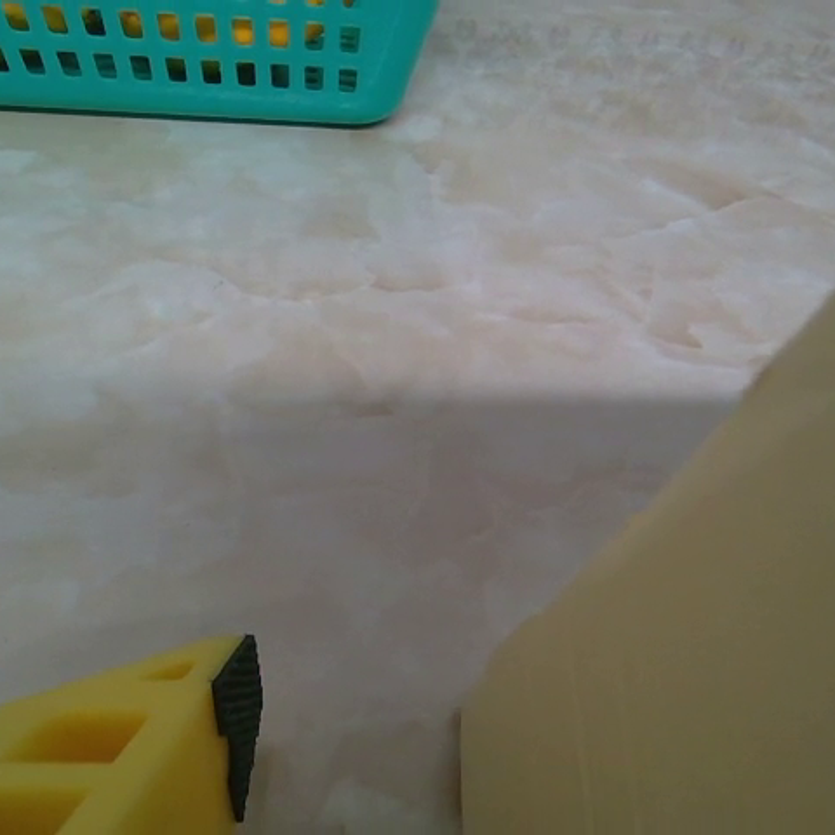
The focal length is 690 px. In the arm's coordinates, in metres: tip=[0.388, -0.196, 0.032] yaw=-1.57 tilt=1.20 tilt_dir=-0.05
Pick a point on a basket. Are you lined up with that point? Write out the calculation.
Basket: pixel (166, 70)
Spot straight below the gripper: (386, 724)
Error right in the picture ≈ -0.074 m
Error up in the picture ≈ 0.184 m
Picture right, in the arm's axes = (cos(yaw), sin(yaw)) = (cos(-1.57), sin(-1.57)) = (0.001, -1.000)
Picture up, in the arm's axes = (-sin(yaw), cos(yaw)) = (1.000, 0.001)
Move = error right · picture right + error up · picture up = -0.074 · (0.001, -1.000) + 0.184 · (1.000, 0.001) = (0.184, 0.074) m
Target = tip + move = (0.388, -0.196) + (0.184, 0.074) = (0.572, -0.122) m
Distance to move = √(0.184² + 0.074²) = 0.198 m
Lined up (within 0.02 m)? 0.198 ≥ 0.02, so no
